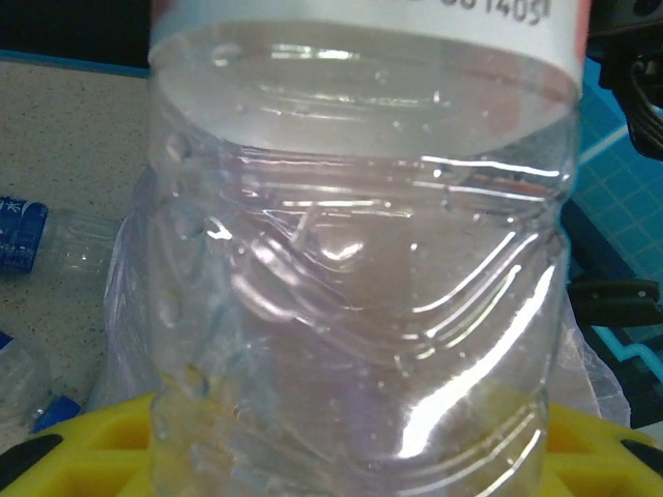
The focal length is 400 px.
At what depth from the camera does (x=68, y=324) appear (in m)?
0.363

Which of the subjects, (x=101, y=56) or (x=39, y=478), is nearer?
(x=39, y=478)

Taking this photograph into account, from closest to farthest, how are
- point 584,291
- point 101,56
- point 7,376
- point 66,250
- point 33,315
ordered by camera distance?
point 7,376 → point 33,315 → point 66,250 → point 584,291 → point 101,56

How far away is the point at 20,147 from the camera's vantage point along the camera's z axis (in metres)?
0.430

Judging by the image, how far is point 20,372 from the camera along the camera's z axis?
0.322 meters

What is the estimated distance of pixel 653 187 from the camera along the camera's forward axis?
0.557 metres

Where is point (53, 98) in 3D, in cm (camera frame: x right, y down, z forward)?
(-34.4, -18.4, 49.3)

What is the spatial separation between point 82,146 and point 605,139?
2.291ft

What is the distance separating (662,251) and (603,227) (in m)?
0.079

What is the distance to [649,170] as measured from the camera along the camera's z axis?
55.4 cm

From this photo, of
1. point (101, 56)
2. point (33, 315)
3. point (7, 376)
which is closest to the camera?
point (7, 376)

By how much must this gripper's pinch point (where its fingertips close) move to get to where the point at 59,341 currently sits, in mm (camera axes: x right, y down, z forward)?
(-240, 48, 258)

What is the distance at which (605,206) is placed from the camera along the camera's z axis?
23.43 inches

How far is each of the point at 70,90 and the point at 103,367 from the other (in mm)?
374

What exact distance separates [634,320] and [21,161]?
698 millimetres

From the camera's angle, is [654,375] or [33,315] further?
[654,375]

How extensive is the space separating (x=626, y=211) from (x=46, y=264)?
733 millimetres

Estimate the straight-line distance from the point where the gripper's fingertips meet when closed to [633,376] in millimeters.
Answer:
712

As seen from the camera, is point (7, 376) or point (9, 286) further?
point (9, 286)

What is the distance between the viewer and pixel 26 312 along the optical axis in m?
0.347

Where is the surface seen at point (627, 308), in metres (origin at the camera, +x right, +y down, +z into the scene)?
(0.339, 0.069, 0.456)

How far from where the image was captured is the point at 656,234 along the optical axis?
0.569m

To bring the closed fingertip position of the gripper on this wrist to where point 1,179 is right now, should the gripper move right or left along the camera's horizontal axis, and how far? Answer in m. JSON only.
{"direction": "left", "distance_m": 0.331}

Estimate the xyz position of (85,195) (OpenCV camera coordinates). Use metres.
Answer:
(-0.275, -0.059, 0.446)

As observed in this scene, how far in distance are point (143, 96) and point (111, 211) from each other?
9.20 inches

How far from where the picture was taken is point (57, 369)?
13.30 inches

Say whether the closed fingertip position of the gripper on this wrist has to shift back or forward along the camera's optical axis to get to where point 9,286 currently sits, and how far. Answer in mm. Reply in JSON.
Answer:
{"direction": "forward", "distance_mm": 257}
